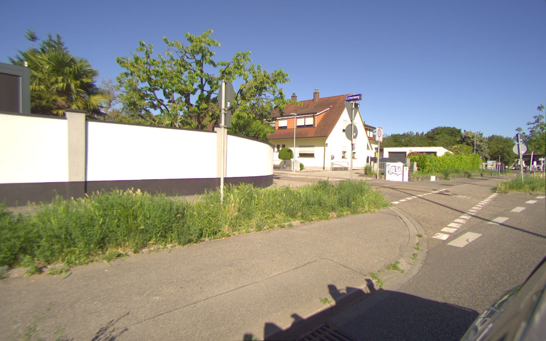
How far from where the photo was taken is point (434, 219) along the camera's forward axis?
732 cm

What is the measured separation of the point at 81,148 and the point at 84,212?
3.38 metres

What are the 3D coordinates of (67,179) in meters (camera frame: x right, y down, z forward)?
(-4.83, 0.29, 6.74)

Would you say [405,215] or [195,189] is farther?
[195,189]

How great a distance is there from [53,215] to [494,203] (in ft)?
42.4

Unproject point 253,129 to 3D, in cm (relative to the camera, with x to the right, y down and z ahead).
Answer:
(-59, -138, 1066)

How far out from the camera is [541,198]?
12131mm

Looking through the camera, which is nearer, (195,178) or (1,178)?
(1,178)

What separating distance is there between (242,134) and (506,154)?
91675mm

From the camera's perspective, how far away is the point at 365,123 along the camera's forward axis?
35008 mm

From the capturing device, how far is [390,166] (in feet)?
60.8

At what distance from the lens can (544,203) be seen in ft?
33.8

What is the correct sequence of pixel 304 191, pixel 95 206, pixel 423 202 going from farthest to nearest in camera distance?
pixel 423 202
pixel 304 191
pixel 95 206

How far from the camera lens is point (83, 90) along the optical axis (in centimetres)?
1098

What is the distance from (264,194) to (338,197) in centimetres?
197

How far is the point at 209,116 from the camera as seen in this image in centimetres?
1280

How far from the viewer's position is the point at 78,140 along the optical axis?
22.2 ft

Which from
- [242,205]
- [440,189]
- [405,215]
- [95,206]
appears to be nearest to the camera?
[95,206]

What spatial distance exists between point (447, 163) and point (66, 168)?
29.3 meters

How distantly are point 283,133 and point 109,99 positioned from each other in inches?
798

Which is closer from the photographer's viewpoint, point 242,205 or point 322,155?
point 242,205

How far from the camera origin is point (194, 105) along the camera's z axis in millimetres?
10603

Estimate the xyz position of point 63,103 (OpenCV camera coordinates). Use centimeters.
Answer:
(-760, -229, 1045)
